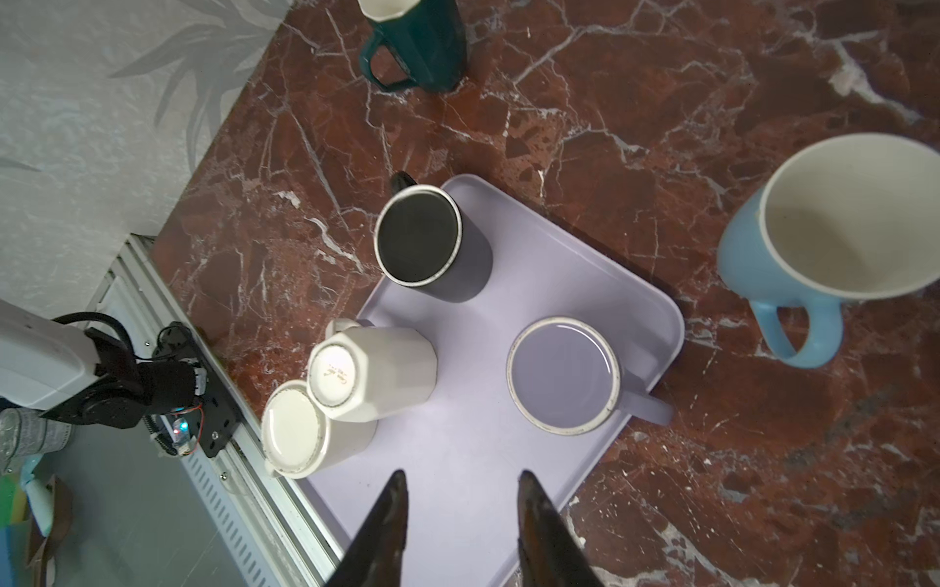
Distance from the claw tips to the light blue mug @ x=824, y=229 is estimated at 12 inches.
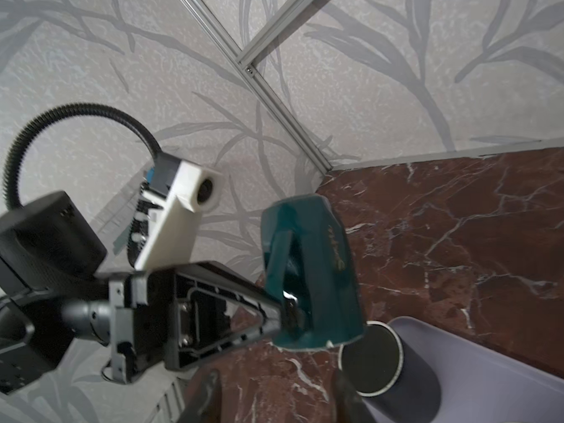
Distance from the claw tips to the teal mug is estimated at 4 inches.
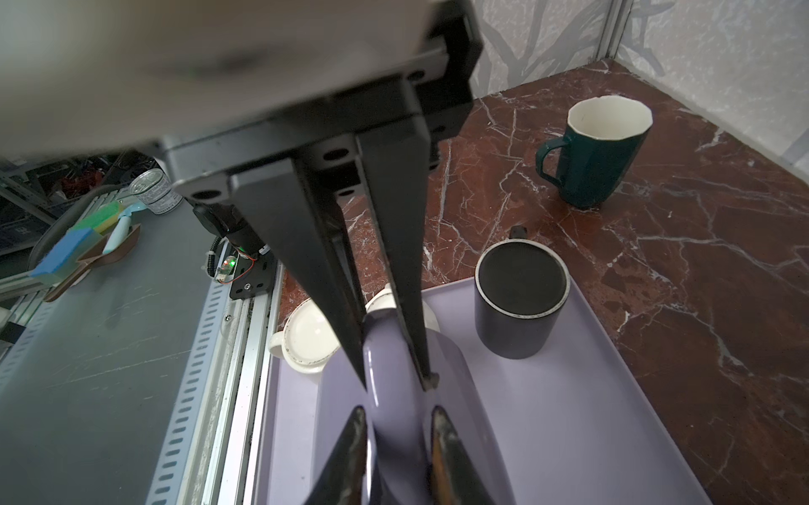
Distance from the claw tips to the black mug @ x=521, y=298 is estimated at 7 inches.
